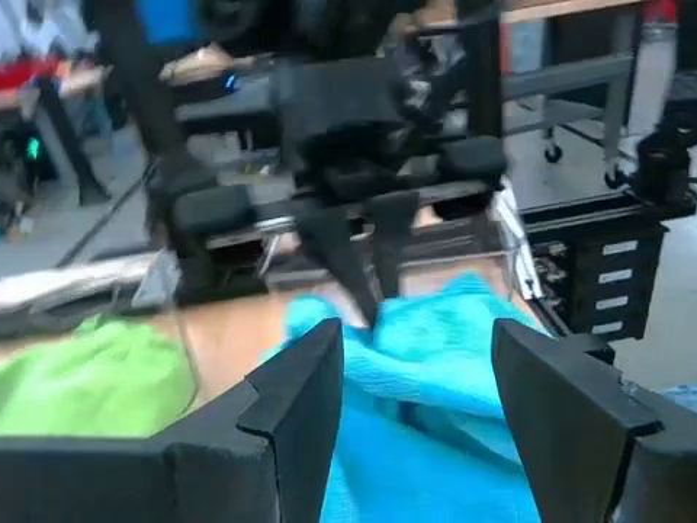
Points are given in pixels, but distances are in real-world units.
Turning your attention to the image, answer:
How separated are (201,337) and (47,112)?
13.655 feet

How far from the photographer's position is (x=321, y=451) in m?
0.08

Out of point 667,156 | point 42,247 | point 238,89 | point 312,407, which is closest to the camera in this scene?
point 312,407

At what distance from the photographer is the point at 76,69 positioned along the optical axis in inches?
180.62

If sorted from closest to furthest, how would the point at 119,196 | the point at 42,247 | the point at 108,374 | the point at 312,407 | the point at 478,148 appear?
the point at 312,407
the point at 478,148
the point at 108,374
the point at 42,247
the point at 119,196

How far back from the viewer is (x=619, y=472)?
5.9 cm

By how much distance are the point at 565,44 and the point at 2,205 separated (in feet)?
14.46

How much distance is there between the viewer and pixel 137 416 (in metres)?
0.34

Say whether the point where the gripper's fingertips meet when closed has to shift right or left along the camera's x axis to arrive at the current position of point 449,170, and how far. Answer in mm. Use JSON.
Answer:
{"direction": "right", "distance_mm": 41}

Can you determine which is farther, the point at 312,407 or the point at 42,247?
the point at 42,247

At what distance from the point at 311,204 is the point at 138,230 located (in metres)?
3.27

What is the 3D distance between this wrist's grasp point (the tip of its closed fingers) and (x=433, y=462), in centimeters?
22.0

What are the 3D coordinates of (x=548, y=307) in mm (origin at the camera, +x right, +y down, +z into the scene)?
(209, 48, 480)

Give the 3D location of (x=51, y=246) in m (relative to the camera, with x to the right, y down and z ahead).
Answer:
(-2.007, -0.103, 3.292)

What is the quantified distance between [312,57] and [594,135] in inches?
144.67

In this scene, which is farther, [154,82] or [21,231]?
[21,231]

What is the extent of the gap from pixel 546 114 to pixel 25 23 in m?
4.74

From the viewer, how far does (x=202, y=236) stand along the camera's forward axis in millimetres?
265

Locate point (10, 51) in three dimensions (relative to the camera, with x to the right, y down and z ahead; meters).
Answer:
(-3.094, -1.928, 4.494)

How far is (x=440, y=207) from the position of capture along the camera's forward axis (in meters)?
0.29

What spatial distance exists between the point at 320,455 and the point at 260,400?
0.068 ft

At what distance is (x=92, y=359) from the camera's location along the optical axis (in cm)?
37.2

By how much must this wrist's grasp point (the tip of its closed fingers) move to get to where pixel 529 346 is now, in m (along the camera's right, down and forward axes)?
(0.017, -0.004, -0.023)

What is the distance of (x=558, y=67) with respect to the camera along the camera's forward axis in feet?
7.96

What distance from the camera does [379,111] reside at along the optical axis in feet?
0.76

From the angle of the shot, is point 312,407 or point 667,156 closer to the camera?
point 312,407

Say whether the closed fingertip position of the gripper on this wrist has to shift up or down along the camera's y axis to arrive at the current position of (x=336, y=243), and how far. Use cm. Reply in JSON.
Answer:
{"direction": "up", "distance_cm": 3.0}
